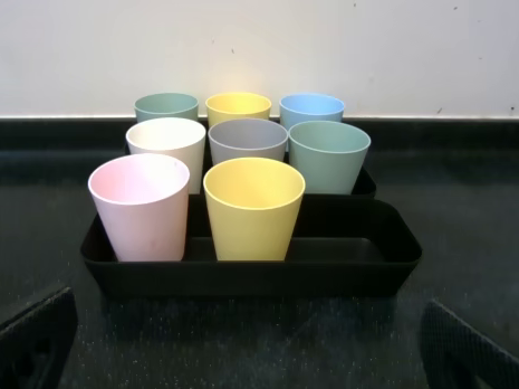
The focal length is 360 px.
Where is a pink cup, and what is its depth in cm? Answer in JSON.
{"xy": [142, 207], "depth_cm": 24.5}
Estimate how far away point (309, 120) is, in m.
0.40
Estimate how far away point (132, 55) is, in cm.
44.8
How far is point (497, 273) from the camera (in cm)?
31.4
